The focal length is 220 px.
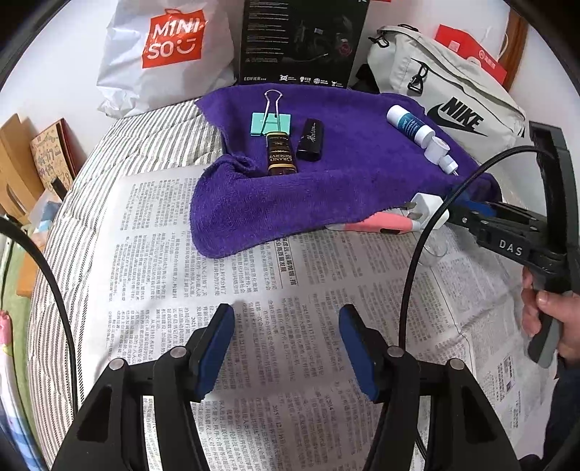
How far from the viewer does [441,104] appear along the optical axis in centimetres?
26.4

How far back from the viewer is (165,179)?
174 millimetres

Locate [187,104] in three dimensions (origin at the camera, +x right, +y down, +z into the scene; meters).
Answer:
(-0.157, -0.233, 0.271)

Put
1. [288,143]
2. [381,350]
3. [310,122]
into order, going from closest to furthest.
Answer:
[381,350] → [288,143] → [310,122]

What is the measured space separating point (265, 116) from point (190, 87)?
0.173 meters

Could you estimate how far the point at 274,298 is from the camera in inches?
5.25

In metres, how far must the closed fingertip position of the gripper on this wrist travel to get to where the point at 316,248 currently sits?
0.050

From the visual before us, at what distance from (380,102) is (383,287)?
30.9 cm

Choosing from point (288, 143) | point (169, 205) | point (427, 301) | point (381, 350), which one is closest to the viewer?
point (381, 350)

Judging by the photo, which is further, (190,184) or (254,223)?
(190,184)

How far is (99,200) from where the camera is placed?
160mm

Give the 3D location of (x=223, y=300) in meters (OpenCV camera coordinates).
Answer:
(-0.038, 0.030, 0.129)

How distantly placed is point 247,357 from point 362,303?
7.9 cm

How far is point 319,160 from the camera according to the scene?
20.2 centimetres

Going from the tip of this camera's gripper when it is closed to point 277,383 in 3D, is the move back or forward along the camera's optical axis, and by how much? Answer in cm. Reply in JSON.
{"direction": "back", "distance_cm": 2.5}

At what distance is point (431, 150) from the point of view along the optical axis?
233 mm

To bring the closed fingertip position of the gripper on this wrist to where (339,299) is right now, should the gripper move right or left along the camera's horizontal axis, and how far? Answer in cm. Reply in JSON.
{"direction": "right", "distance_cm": 3.4}

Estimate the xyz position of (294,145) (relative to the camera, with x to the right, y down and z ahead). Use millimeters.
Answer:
(9, -110, 212)

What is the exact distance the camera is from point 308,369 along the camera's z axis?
0.111 m

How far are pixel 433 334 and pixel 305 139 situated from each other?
0.206 metres

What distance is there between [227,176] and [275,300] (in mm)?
81

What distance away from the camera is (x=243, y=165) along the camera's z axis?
0.144 metres

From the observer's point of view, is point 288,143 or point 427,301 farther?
point 288,143

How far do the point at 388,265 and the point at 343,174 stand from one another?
0.074 meters

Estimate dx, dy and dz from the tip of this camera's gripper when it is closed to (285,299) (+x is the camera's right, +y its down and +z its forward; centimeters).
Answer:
(0.0, -0.6, 0.3)

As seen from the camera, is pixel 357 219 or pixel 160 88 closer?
pixel 357 219

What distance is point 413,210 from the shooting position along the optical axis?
175 millimetres
